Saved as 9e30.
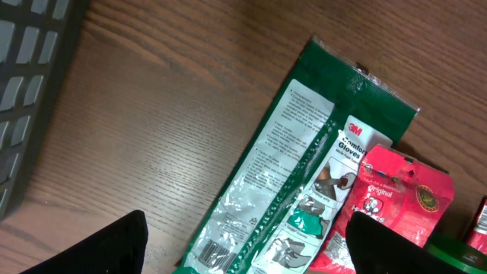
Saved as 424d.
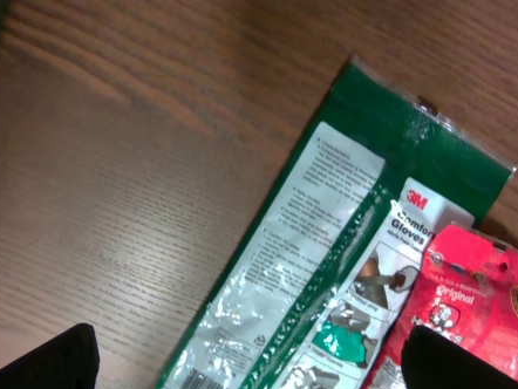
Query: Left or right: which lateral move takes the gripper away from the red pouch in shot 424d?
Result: left
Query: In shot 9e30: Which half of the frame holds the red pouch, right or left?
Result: right
